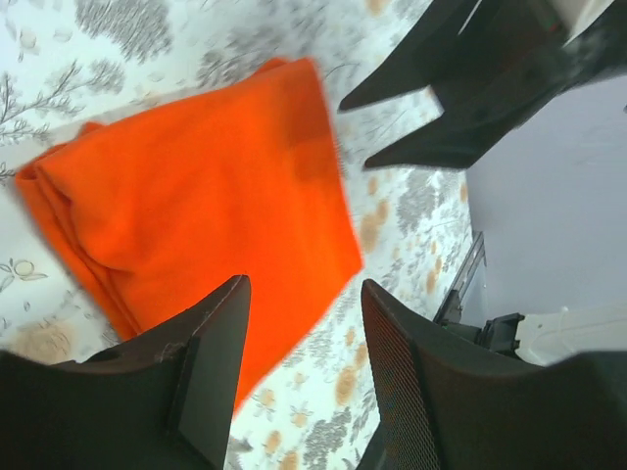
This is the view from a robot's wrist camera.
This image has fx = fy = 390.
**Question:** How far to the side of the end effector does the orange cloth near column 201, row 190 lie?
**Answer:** Left 6.3 centimeters

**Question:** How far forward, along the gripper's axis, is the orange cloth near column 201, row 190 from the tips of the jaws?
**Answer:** 9.2 centimeters

